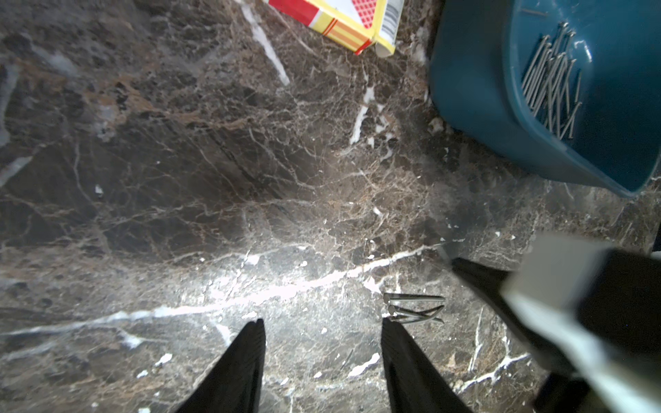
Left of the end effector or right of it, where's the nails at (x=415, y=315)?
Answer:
right
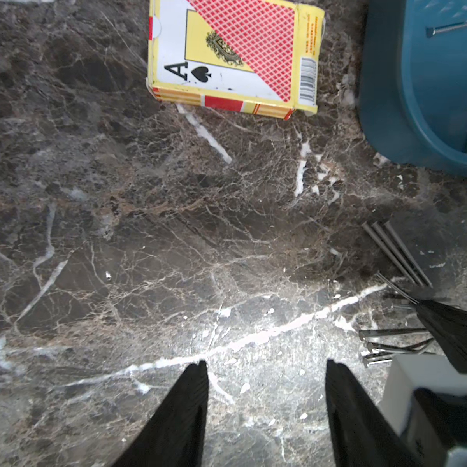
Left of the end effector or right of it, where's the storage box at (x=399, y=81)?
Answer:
right
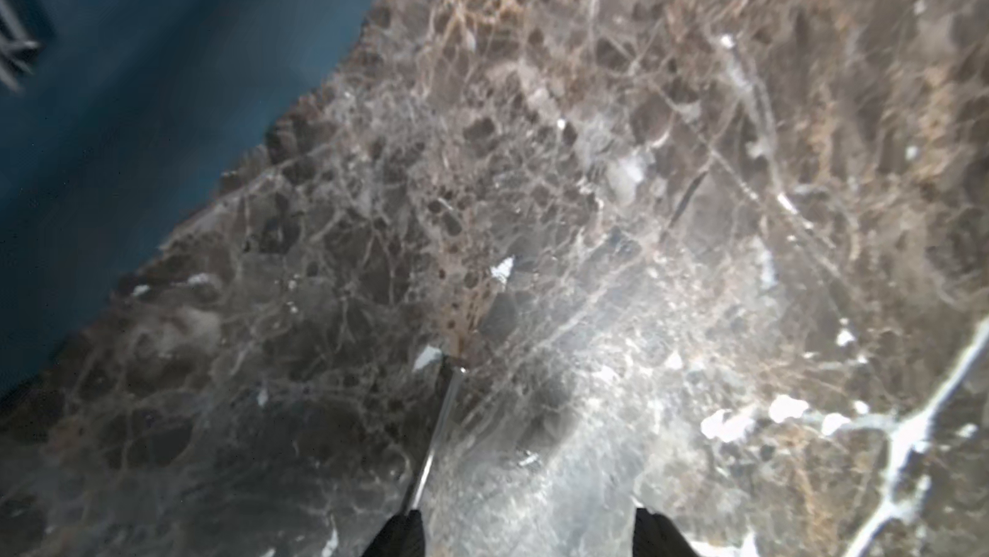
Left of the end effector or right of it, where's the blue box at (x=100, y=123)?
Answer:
left
